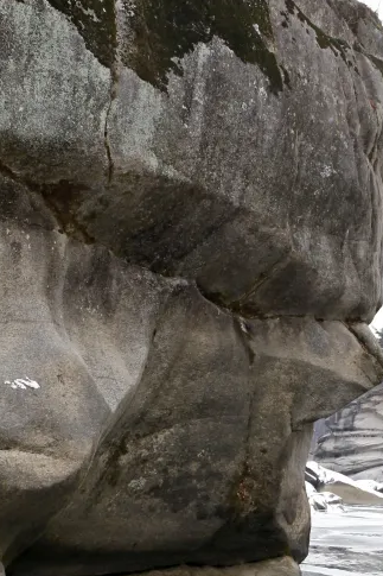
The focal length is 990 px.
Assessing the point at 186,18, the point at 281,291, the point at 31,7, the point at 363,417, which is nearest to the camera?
the point at 31,7

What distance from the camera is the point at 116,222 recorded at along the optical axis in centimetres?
883

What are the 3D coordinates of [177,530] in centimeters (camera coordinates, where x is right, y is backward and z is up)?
(-17, -1155, -289)

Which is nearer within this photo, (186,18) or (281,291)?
(186,18)

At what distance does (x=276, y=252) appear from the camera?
1046 centimetres

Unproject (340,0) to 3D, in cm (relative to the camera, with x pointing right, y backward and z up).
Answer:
(183, -1264, 349)

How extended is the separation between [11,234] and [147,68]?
180cm

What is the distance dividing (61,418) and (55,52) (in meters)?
2.81

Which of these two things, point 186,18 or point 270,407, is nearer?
point 186,18

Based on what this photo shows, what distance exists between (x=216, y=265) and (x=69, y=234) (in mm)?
2041

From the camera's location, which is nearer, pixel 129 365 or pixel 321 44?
pixel 129 365

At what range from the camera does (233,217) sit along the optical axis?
9.62 meters

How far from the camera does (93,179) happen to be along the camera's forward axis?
26.8ft

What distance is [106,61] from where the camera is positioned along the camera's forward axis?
316 inches

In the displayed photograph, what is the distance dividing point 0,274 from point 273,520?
19.7 ft

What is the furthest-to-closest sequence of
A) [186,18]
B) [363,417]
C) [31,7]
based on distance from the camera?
[363,417], [186,18], [31,7]

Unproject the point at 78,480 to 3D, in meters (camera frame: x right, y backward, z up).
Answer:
(-0.96, -8.24, -1.63)

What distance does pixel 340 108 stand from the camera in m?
11.2

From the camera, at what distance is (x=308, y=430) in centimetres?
1337

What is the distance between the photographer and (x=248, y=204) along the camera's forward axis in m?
9.61

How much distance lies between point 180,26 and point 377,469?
62.7m

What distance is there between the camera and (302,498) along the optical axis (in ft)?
43.7

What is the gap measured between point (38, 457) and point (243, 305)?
4.01 metres
